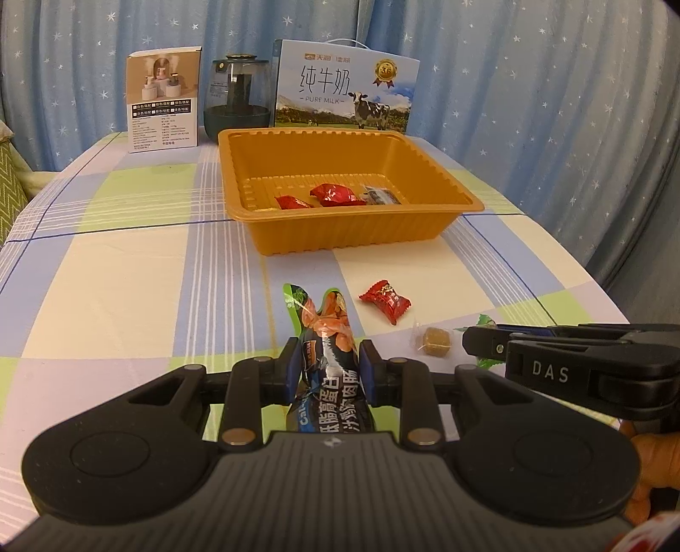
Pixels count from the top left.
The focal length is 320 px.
What depth would a depth sensor at the camera report for the counter at (128, 272)?
(A) 12.1 cm
(B) 25.5 cm
=> B
What depth would a depth sensor at the camera report for the long chicken snack pack at (327, 340)?
(A) 49.9 cm
(B) 27.3 cm
(C) 14.9 cm
=> C
What depth would a depth sensor at the camera report for the spot at (214, 222)?
(A) 15.9 cm
(B) 33.4 cm
=> B
What depth would a depth sensor at the camera report for the spot at (443, 38)?
(A) 16.3 cm
(B) 8.3 cm
(C) 32.0 cm
(D) 62.7 cm
=> D
